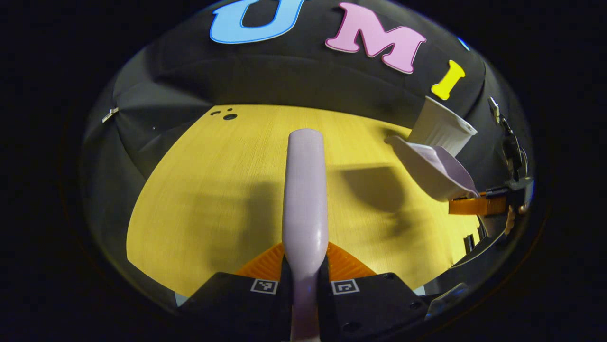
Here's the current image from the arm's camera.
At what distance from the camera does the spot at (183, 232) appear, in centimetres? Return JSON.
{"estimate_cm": 19.9}
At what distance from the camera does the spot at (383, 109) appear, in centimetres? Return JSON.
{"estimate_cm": 57.6}
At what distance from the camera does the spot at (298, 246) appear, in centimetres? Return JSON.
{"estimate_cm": 10.0}
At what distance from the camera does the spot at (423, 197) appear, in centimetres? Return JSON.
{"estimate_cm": 33.1}
